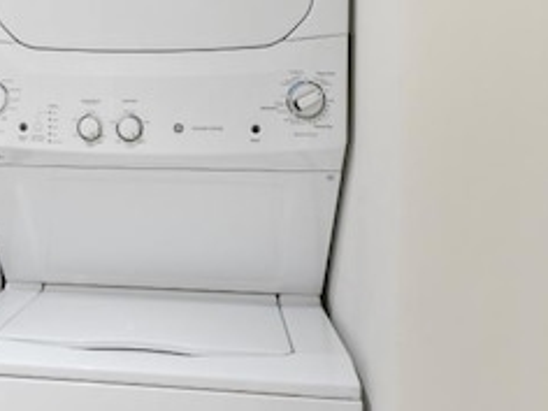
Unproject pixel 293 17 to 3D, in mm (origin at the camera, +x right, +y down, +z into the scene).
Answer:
(31, -406, 1331)

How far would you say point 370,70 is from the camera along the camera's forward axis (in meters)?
1.19

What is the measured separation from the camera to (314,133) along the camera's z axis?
134 cm

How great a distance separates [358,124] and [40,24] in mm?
729

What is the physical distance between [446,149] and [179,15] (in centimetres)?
67

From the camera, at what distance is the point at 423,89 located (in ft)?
3.06

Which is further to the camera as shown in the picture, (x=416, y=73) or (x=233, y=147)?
(x=233, y=147)

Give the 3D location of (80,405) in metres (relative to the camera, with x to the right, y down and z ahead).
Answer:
(-0.35, 0.36, 1.09)

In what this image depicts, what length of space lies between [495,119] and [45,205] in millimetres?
993

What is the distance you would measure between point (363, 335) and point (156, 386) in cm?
39

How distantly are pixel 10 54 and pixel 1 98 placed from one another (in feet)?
0.34

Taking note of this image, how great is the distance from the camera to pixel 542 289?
970mm

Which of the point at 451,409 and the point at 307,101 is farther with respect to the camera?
the point at 307,101

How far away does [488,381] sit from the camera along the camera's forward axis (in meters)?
0.97

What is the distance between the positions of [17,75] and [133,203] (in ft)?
1.34

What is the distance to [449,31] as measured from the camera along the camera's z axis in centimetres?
93

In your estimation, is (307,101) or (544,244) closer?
(544,244)

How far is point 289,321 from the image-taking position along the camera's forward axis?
1459 mm

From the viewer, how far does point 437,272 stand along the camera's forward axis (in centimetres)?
95

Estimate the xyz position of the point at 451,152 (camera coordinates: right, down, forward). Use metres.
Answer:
(0.24, -0.08, 0.94)

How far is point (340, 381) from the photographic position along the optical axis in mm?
1138
